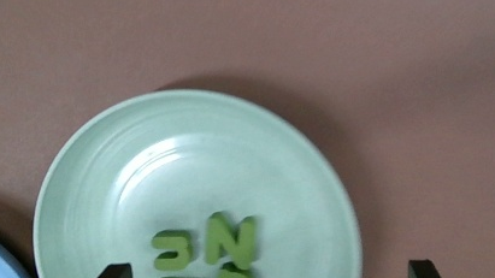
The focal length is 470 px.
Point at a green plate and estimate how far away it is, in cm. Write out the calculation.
Location: (288, 167)
Opposite edges: (33, 237), (359, 237)
Apparent size = 359 − 33 = 326 px
Real size ≈ 19.8 cm
Depth = focal length × real size / apparent size = 470 × 19.8 / 326 = 28.5 cm
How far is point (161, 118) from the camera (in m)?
0.28
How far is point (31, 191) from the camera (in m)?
0.31
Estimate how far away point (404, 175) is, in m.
0.29
